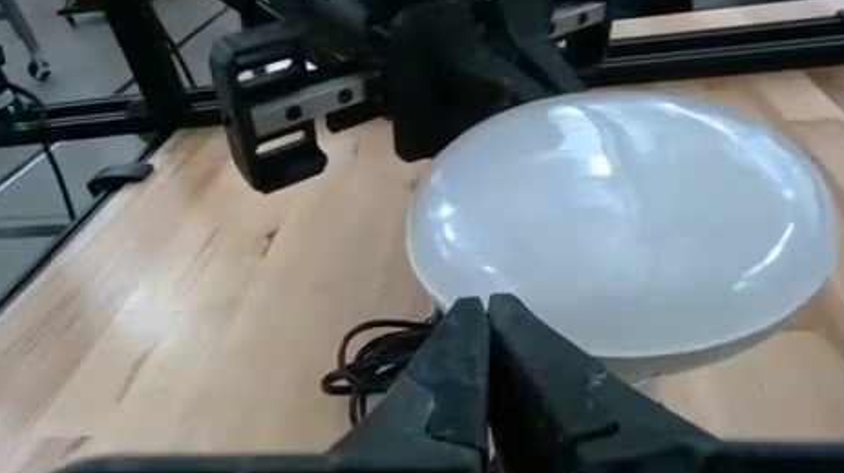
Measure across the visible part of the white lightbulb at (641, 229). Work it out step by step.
True size ≈ 9.6 cm
Endpoints: (443, 153), (811, 295)
Apparent size = √((811 − 443)² + (295 − 153)²) = 394 px
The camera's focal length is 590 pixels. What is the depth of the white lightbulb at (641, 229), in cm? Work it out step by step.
Distance from the camera = focal length × true size / apparent size = 590 × 9.6 / 394 = 14.4 cm
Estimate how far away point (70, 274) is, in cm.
43.1
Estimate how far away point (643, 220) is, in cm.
14.0
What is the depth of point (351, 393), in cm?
30.5
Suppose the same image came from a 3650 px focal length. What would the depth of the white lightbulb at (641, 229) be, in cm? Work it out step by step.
Distance from the camera = focal length × true size / apparent size = 3650 × 9.6 / 394 = 88.9 cm
